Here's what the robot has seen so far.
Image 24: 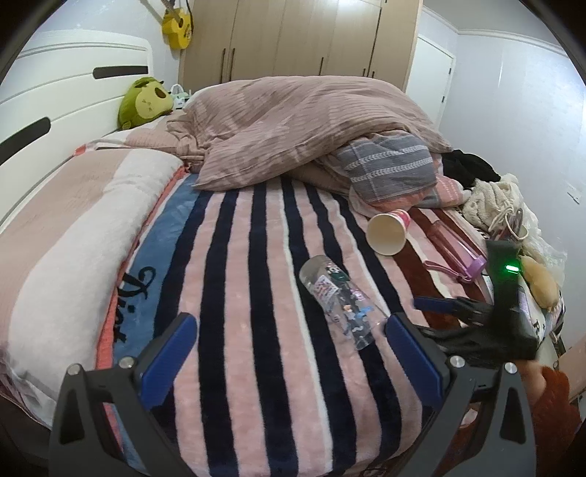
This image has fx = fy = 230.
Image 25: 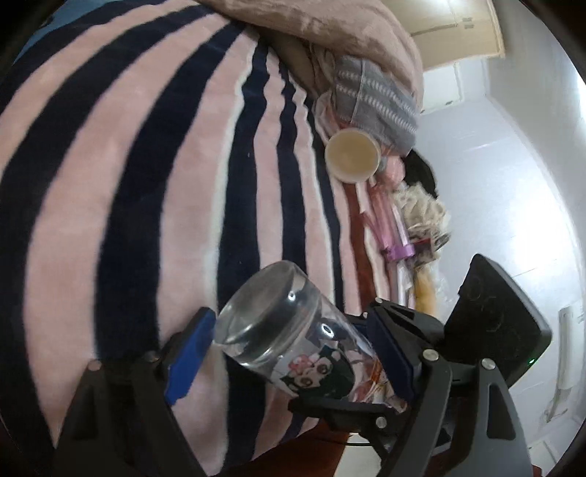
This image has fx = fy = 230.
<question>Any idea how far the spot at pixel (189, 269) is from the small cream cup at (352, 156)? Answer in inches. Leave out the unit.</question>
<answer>11.2</answer>
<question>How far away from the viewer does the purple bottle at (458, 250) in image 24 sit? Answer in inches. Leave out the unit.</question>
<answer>18.1</answer>
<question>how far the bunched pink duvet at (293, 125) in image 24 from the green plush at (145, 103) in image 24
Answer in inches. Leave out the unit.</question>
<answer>29.1</answer>
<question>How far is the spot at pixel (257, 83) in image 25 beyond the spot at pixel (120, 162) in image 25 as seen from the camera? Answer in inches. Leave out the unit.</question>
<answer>5.5</answer>
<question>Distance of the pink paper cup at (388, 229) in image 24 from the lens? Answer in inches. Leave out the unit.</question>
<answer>15.7</answer>
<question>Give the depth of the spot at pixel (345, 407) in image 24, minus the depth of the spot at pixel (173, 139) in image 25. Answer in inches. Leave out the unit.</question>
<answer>3.8</answer>
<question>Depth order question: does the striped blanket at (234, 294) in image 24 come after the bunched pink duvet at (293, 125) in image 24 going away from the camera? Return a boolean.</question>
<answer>False</answer>
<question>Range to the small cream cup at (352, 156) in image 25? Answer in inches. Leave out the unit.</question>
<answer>12.1</answer>
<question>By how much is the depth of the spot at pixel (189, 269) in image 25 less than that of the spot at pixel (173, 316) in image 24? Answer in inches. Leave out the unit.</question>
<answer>5.8</answer>
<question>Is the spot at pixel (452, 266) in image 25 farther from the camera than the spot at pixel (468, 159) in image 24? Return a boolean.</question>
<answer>True</answer>
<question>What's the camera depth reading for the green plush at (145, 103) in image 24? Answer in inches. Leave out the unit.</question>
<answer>26.6</answer>
